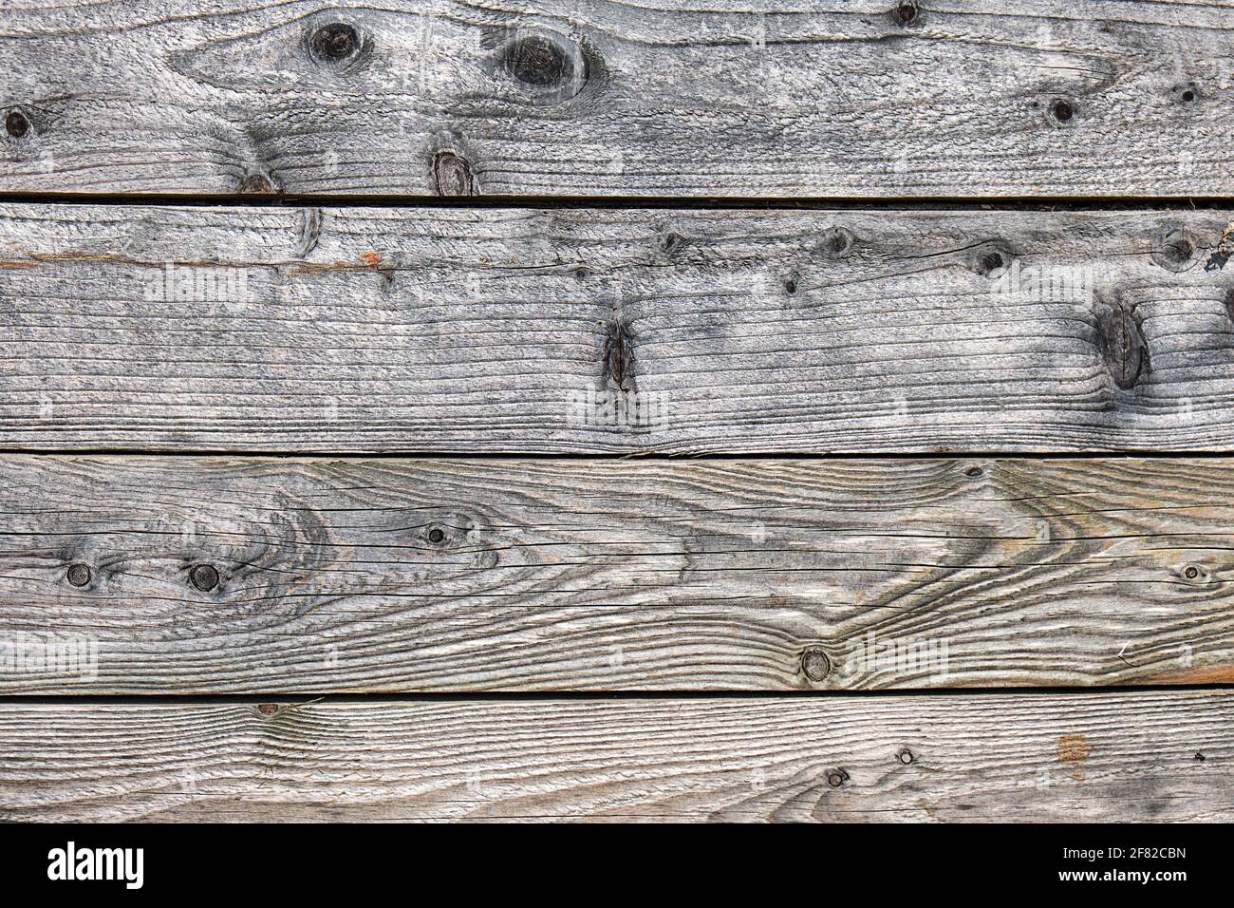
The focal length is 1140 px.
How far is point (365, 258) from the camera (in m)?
0.632
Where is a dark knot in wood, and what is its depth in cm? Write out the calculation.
Location: (1122, 344)
Edge pixels: (1109, 300), (1134, 386)
Apparent size = √((1134 - 1109)² + (386 - 300)²) = 90 px
Actual size ≈ 5.0 cm
Depth = focal length × actual size / apparent size = 1140 × 5.0 / 90 = 63.3 cm
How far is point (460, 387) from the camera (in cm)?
63.2
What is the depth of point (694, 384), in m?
0.636
